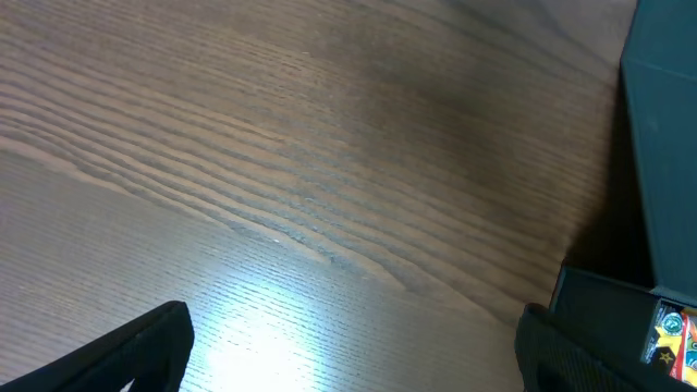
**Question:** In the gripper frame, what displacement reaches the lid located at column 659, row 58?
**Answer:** Right: 238 mm, up: 49 mm, forward: 220 mm.

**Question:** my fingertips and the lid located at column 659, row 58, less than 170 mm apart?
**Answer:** No.

